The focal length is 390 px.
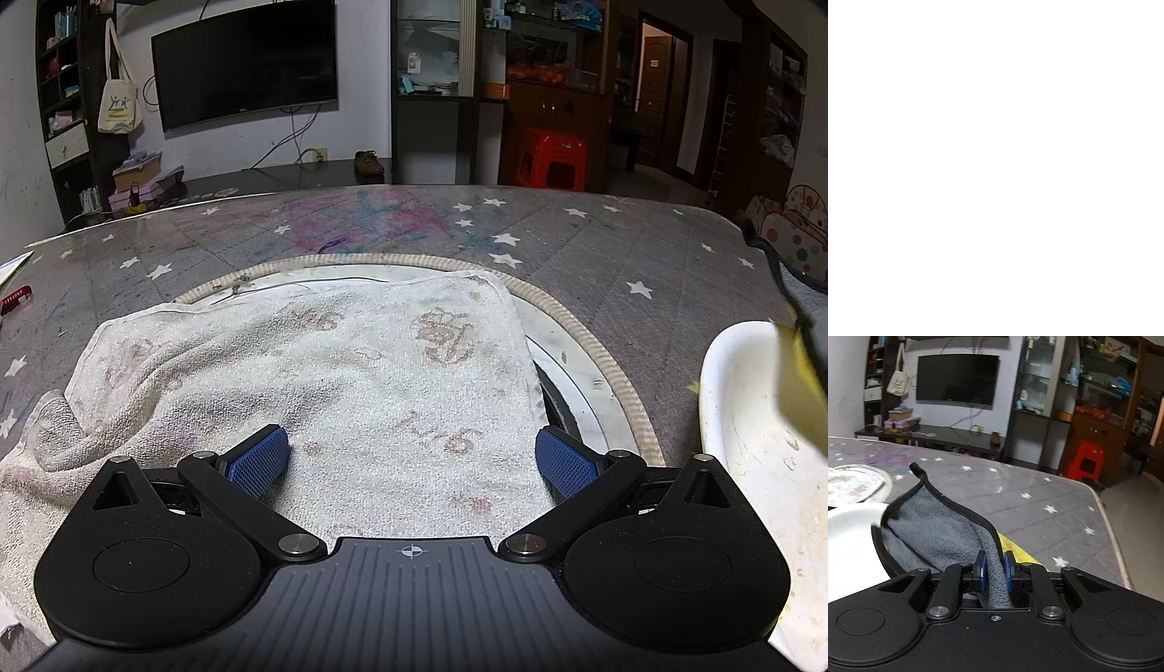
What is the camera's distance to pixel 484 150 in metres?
2.018

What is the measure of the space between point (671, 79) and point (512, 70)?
368.4cm

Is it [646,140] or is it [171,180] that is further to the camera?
[646,140]

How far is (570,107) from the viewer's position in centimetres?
193.9

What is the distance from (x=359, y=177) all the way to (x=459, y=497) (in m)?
1.863

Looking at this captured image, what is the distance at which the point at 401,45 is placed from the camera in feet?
4.730

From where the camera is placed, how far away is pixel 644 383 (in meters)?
0.191

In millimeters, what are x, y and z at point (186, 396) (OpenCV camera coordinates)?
(-109, 27, 161)

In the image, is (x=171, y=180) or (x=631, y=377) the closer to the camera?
(x=631, y=377)

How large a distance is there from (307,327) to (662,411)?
0.209 meters

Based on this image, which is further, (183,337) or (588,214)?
(588,214)

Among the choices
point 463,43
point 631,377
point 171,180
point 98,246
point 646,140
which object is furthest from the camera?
point 646,140

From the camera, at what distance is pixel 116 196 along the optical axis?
1.587 meters

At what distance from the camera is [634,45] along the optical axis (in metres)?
2.980

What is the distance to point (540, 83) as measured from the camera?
1.838 metres

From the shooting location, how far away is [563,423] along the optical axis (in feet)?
0.569

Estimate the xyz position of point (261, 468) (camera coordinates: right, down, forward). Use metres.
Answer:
(-0.052, 0.044, 0.121)

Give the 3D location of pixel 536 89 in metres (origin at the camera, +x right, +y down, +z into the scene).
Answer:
(0.722, -1.473, 1.846)

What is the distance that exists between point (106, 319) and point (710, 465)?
0.355 metres

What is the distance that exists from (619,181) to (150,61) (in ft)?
12.441

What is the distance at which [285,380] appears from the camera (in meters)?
0.188

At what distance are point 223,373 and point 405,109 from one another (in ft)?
6.456

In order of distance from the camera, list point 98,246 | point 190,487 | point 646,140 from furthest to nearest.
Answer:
point 646,140, point 98,246, point 190,487
